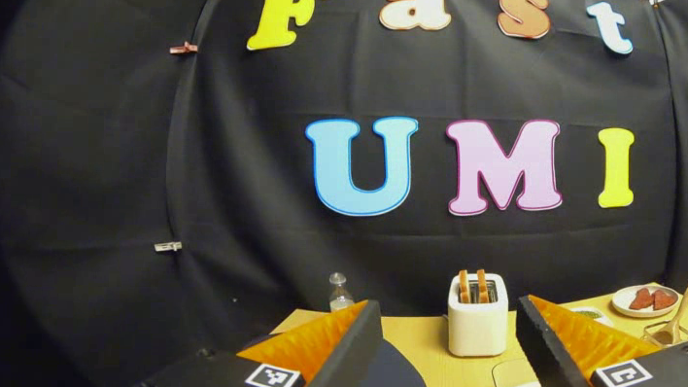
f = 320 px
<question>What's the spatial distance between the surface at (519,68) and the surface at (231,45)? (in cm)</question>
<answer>101.2 centimetres</answer>
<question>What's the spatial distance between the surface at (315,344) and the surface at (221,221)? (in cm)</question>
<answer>91.1 centimetres</answer>
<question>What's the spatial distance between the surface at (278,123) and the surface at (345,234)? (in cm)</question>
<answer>42.8 centimetres</answer>
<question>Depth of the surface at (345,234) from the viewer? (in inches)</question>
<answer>34.5 inches</answer>
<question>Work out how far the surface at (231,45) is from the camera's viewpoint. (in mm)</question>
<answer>980 millimetres</answer>
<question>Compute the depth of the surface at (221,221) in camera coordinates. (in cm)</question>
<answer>93.7 centimetres</answer>
